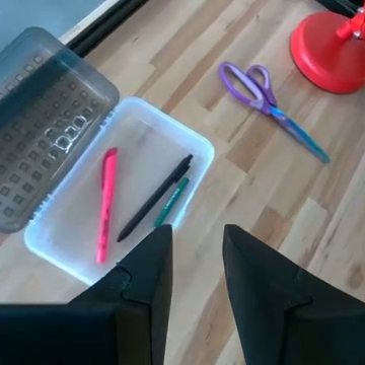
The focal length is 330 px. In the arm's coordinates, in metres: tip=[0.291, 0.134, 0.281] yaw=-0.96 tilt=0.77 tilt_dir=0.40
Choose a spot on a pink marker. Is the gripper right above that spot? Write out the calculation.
Pink marker: pixel (107, 204)
Where the gripper would land: (131, 301)
Error right in the image ≈ -0.035 m
Error up in the image ≈ 0.107 m
Image right, in the arm's axes = (cos(yaw), sin(yaw)) = (cos(-0.96), sin(-0.96)) = (0.574, -0.819)
Image up, in the arm's axes = (-sin(yaw), cos(yaw)) = (0.819, 0.574)
Move = error right × image right + error up × image up = -0.035 × (0.574, -0.819) + 0.107 × (0.819, 0.574) = (0.068, 0.090) m
Target = tip + move = (0.291, 0.134) + (0.068, 0.090) = (0.359, 0.224) m
Length of the move = √(0.068² + 0.090²) = 0.113 m
Lined up (within 0.02 m)? 0.113 ≥ 0.02, so no
